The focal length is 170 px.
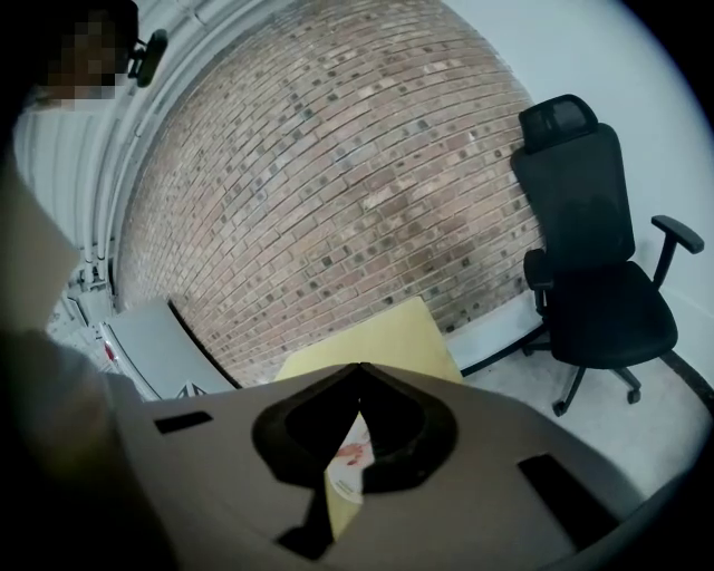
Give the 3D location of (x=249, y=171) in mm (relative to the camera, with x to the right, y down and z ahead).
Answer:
(-495, -493, 607)

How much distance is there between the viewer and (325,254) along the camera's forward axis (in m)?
0.716

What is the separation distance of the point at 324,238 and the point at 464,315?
76.7 centimetres

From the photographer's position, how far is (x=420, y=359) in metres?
0.313

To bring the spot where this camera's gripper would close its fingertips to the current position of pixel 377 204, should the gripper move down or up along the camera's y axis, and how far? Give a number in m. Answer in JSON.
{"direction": "up", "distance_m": 0.348}

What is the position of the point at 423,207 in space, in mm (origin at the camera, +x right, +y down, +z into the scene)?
(258, -285, 614)

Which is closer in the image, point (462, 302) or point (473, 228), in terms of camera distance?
point (473, 228)

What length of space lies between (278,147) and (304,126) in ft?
0.460

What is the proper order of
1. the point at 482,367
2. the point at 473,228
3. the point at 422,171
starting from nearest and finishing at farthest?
1. the point at 422,171
2. the point at 473,228
3. the point at 482,367

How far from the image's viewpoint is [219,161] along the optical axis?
58.9cm

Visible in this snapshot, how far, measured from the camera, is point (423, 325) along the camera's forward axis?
0.400 m

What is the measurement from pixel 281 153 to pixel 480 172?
83.2 centimetres

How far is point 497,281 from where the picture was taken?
0.678 meters

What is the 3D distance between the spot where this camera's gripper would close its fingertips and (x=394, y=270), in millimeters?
633

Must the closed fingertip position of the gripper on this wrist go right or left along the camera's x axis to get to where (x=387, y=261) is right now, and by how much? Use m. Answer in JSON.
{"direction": "right", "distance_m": 0.132}

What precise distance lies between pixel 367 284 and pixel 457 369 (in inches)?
21.06

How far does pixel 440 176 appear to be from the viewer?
56.4cm

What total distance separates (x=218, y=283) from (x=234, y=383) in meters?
1.021

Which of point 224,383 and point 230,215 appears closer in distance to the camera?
point 230,215

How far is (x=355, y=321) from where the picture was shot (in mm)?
819

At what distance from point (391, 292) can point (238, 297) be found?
84.0 cm

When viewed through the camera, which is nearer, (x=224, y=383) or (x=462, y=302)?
(x=462, y=302)

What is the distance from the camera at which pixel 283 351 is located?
0.944 m

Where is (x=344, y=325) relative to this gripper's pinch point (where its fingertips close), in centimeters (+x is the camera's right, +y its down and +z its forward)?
(-6.4, 17.8, 72.5)

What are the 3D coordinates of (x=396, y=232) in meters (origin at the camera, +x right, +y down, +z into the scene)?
(0.155, -0.191, 0.657)

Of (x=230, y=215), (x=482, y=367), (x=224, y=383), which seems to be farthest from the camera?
(x=224, y=383)

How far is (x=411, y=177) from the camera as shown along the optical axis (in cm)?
57.8
